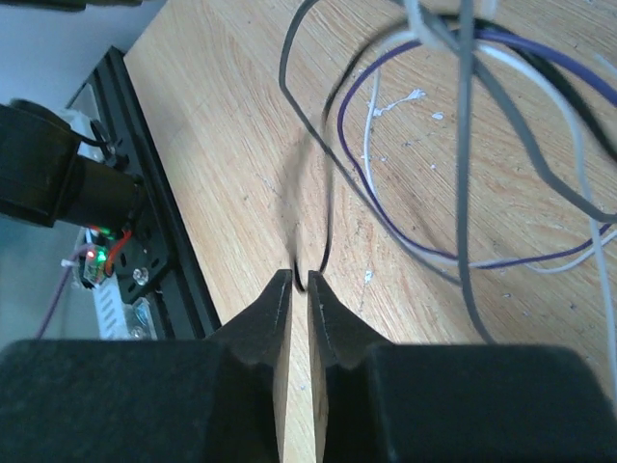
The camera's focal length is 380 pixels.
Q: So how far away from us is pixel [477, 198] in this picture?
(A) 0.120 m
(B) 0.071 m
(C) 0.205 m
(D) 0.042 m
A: (C) 0.205 m
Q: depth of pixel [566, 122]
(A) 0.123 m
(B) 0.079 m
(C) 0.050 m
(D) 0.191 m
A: (D) 0.191 m
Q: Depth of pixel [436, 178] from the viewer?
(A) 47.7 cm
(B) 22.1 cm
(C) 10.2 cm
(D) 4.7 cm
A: (B) 22.1 cm
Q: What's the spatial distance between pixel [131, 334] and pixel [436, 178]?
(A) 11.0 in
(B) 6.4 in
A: (A) 11.0 in
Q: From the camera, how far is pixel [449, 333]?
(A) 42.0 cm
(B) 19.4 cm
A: (B) 19.4 cm
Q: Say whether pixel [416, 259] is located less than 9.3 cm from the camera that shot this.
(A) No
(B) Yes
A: (A) No
